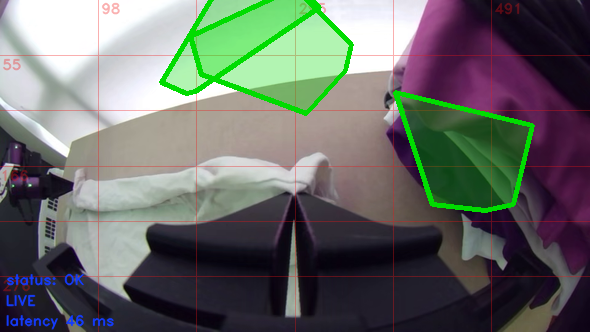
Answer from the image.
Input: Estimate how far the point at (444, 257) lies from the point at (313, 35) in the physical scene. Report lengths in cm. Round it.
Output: About 33 centimetres
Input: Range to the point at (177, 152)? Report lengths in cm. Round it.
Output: About 27 centimetres
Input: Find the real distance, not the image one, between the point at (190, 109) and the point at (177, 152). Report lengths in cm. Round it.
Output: About 7 centimetres
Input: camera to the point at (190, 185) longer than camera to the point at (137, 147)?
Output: No
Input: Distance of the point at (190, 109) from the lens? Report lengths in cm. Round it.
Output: About 30 centimetres
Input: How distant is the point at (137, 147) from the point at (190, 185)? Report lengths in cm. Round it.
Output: About 20 centimetres
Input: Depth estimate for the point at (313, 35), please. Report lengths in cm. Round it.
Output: About 29 centimetres
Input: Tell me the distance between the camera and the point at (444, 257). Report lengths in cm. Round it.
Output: About 15 centimetres
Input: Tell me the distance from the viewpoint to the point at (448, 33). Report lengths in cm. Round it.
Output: About 7 centimetres
